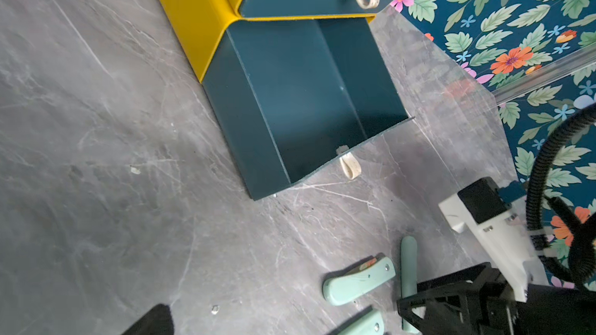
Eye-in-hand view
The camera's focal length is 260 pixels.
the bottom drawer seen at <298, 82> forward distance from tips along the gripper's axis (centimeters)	23.1
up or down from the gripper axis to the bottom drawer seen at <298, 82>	up
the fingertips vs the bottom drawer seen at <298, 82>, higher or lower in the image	lower
